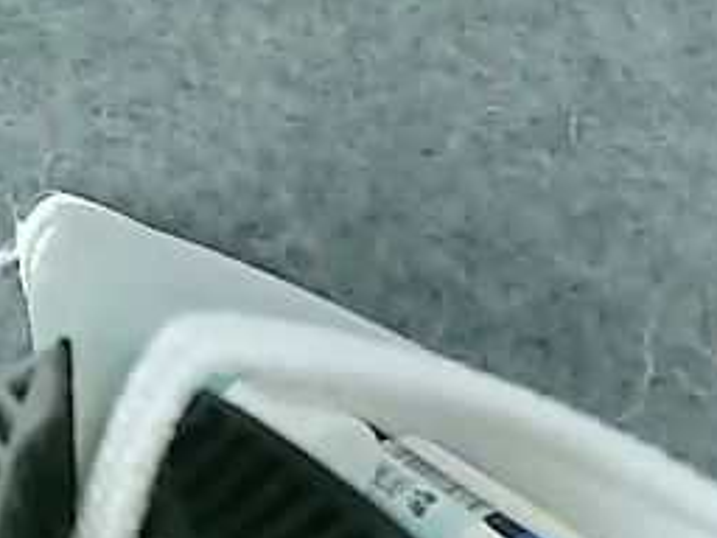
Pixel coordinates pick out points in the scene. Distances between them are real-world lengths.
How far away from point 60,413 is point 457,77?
22.1 cm

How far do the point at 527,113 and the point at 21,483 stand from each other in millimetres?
239

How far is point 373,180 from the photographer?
311mm

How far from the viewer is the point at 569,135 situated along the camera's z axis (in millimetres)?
329

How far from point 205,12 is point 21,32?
4.6 cm

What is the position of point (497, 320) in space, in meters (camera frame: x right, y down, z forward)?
(0.033, 0.012, 0.311)

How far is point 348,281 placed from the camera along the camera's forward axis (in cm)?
30.3

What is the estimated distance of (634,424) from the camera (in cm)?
31.3

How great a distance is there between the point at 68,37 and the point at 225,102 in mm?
41

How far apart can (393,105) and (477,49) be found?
1.12 inches

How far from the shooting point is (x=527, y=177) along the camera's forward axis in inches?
12.72

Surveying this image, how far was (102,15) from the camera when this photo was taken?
11.91 inches

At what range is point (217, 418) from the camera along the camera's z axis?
0.387 feet

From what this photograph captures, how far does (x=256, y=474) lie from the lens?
0.362ft

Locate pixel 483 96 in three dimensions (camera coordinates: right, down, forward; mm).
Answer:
(31, -44, 325)

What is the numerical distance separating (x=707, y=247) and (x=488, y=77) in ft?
0.228

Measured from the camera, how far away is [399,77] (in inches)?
12.60

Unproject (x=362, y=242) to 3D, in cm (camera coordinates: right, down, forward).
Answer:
(0.1, -0.6, 30.6)
